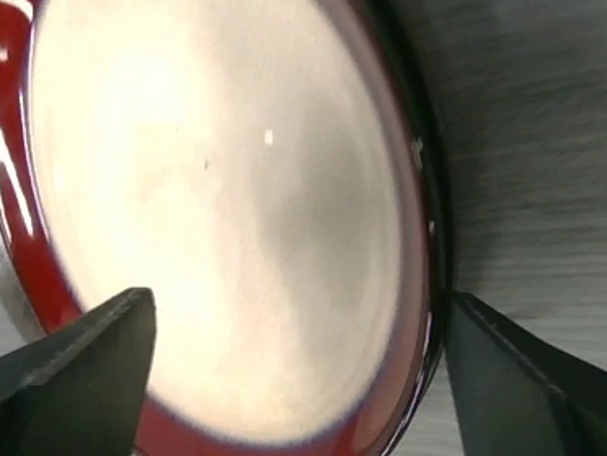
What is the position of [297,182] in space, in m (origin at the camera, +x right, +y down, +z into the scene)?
(-0.002, -0.012, 0.173)

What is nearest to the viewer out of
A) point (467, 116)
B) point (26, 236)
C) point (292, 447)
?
point (467, 116)

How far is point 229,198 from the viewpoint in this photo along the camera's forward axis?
19.4 centimetres

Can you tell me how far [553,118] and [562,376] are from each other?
0.09m

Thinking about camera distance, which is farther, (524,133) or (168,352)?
(168,352)

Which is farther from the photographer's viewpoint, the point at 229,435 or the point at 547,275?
the point at 229,435

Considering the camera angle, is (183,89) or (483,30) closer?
(483,30)

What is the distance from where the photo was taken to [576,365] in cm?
9.7

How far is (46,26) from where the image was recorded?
222mm

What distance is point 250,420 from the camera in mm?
212

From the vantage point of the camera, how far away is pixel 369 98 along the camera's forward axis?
14.5 centimetres

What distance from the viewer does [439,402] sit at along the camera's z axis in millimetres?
207

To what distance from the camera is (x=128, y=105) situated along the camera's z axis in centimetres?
21.1

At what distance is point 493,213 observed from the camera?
17.8 cm

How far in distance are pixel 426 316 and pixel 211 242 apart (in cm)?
8.3

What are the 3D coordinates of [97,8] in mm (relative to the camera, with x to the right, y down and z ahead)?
(-66, -70, 204)

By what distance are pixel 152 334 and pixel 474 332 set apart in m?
0.07

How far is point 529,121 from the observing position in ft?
0.54

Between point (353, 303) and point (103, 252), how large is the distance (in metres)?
0.12

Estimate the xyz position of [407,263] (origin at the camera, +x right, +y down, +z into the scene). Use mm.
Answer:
(24, 8, 151)

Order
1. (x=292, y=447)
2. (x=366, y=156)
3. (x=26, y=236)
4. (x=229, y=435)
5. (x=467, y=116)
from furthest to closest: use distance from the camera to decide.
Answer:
(x=26, y=236), (x=229, y=435), (x=292, y=447), (x=467, y=116), (x=366, y=156)

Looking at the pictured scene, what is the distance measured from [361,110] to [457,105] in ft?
0.13

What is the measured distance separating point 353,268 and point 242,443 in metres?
0.08
